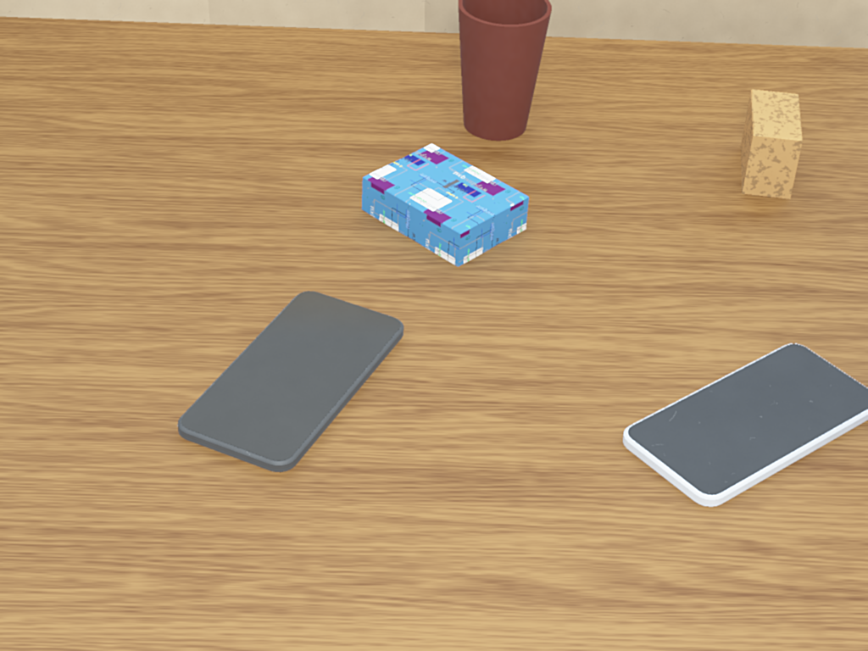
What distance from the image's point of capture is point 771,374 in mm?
1015

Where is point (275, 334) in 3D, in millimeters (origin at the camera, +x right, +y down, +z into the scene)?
(-96, 5, 1022)

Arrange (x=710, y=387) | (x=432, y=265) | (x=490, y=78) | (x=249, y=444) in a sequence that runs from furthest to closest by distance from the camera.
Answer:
(x=490, y=78) → (x=432, y=265) → (x=710, y=387) → (x=249, y=444)

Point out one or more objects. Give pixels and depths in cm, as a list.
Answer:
- cup (500, 63): 118.8 cm

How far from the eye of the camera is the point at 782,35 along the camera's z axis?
1.444m

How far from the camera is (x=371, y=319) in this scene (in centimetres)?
103.8

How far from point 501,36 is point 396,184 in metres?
0.136

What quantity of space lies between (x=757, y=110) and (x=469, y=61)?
207 mm

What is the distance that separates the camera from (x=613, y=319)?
3.496 feet

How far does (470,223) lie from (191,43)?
355 millimetres

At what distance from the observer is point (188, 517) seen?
90.3 centimetres

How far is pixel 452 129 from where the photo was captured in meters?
1.244

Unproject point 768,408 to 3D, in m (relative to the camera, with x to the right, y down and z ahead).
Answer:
(0.196, 0.049, 0.988)

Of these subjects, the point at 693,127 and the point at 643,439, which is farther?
the point at 693,127

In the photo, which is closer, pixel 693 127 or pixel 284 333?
pixel 284 333

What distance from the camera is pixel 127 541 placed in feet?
2.907

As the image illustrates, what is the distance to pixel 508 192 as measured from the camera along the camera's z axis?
1.127 metres

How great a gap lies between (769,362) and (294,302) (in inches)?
11.58
